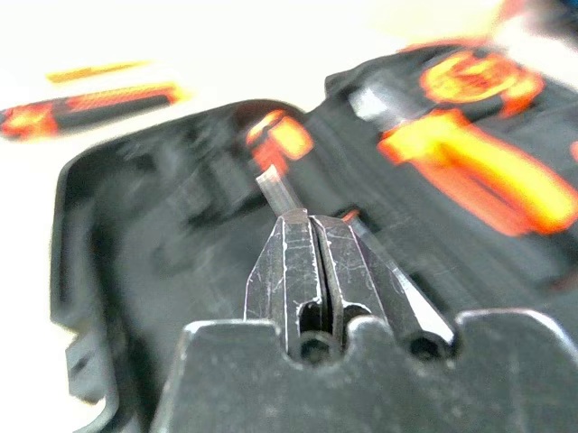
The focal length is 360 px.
Q1. Can you tell how far the thin metal shaft @ (272,187) is from the camera?
A1. Close to 0.181 metres.

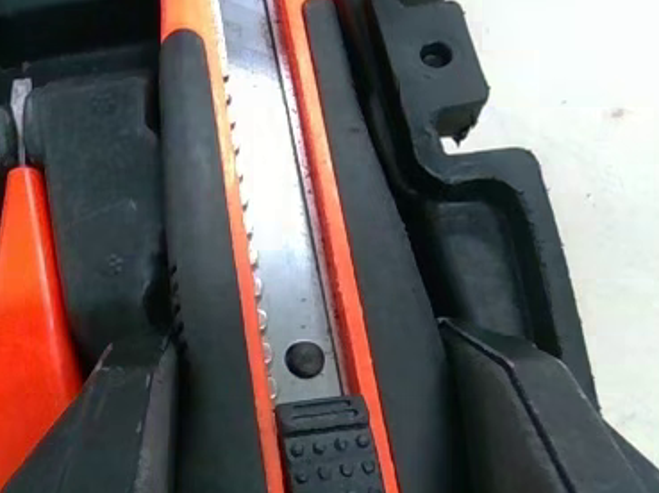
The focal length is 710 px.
Q2. Can you tell how far the knife @ (274,290) is from the camera?
A2. Close to 0.102 metres.

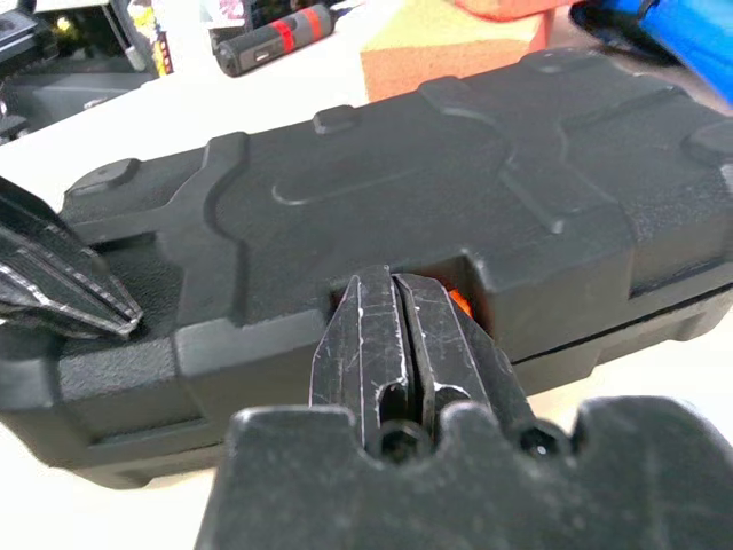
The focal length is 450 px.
Q3. Can you tell how far the spot at (301,42) is from the camera?
A3. Close to 0.464 metres.

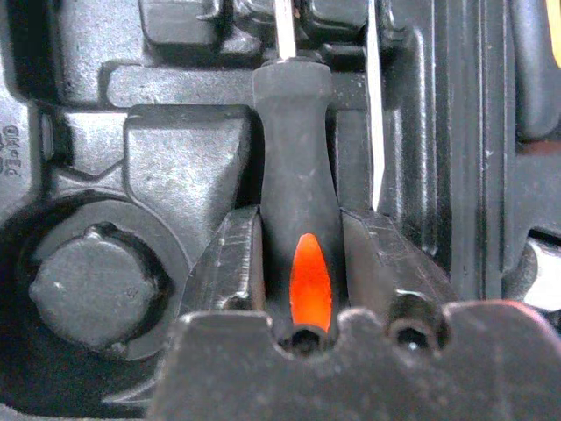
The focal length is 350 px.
Q4. Can you tell how far the spot at (470,156) is from the camera?
A4. Close to 0.092 metres.

